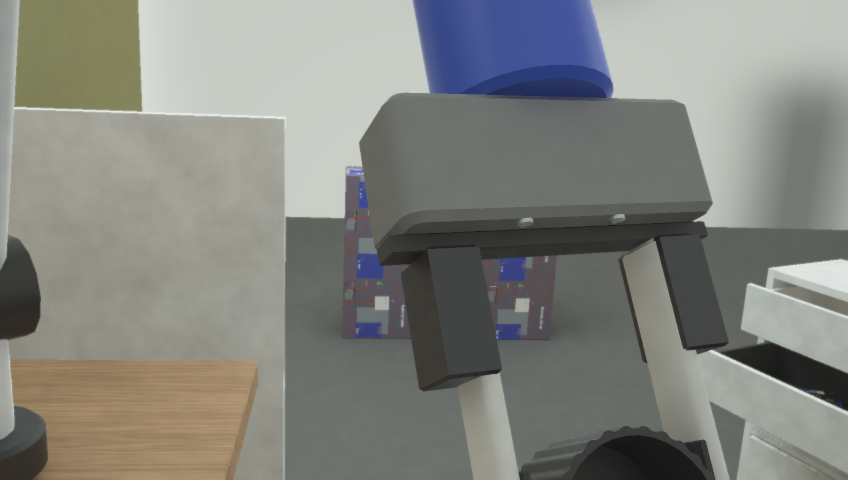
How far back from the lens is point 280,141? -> That's 1041 millimeters.
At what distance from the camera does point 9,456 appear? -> That's 587 millimeters.
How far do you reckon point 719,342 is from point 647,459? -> 45 millimeters or so.
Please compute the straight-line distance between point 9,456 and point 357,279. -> Somewhere around 2404 millimeters.
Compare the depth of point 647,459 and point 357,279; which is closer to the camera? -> That would be point 647,459.
